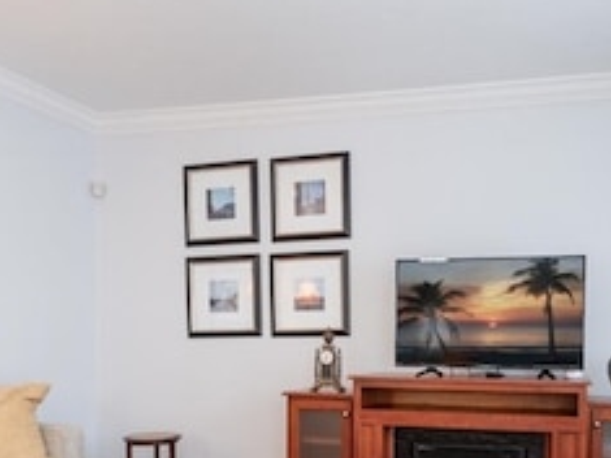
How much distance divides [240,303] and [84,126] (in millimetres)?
1477

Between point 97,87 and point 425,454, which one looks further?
point 97,87

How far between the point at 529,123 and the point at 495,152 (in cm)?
23

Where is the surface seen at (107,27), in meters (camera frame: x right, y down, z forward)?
(-0.84, -0.85, 3.42)

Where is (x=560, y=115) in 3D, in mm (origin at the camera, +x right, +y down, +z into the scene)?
(1391, -595, 3727)

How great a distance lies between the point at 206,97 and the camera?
431 centimetres

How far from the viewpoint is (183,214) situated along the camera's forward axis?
4.51m

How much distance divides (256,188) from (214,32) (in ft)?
3.67

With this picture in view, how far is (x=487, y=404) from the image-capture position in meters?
3.24

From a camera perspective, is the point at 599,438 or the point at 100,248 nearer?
the point at 599,438

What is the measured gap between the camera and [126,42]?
3.58 metres

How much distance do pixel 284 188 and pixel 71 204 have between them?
4.36 feet

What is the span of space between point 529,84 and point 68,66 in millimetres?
2388

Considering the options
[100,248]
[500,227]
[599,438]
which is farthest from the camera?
[100,248]

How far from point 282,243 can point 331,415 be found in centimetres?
112

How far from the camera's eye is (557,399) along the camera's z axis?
309 cm

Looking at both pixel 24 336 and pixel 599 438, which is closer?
pixel 599 438

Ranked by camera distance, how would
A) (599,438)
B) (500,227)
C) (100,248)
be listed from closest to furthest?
(599,438)
(500,227)
(100,248)

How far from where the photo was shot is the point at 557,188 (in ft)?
12.0

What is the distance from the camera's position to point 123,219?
4.67m

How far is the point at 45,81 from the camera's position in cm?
421

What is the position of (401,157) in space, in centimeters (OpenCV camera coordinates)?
(57, -38, 403)

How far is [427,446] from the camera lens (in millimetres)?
3252
